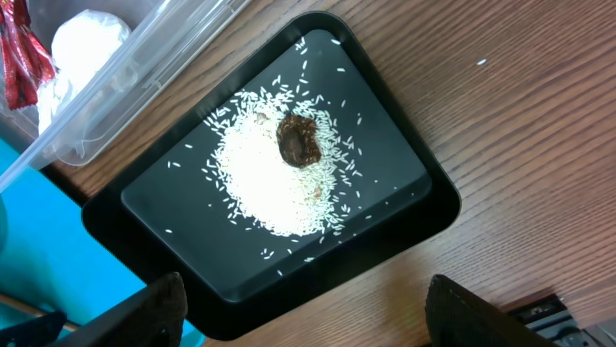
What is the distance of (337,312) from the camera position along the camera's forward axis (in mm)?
348

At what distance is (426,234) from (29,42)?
0.325m

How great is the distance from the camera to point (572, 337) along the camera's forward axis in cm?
31.7

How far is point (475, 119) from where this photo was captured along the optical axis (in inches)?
10.00

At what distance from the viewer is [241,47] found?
9.70 inches

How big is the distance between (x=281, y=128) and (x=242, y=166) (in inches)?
1.98

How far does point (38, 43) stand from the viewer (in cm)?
22.8

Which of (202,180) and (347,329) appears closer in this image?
(202,180)

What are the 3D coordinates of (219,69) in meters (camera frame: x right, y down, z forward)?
(-0.070, -0.082, 0.254)

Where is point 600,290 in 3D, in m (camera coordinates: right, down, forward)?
(0.278, 0.111, 0.310)

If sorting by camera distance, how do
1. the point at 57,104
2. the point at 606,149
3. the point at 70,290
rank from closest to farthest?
the point at 57,104
the point at 606,149
the point at 70,290

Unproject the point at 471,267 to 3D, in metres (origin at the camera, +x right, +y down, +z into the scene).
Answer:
(0.156, 0.090, 0.310)

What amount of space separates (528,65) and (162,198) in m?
0.322

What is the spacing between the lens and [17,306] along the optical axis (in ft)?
1.220

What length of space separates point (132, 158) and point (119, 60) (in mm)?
157

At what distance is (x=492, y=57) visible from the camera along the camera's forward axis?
23.5 centimetres

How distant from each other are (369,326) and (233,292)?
15.2cm

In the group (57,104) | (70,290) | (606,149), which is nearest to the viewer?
(57,104)

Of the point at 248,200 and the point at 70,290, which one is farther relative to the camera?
the point at 70,290

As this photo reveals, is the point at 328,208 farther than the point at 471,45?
Yes

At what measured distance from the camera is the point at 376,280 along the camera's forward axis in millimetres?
326

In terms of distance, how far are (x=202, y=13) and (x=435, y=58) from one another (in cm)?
17.4

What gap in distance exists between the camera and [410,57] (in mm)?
240
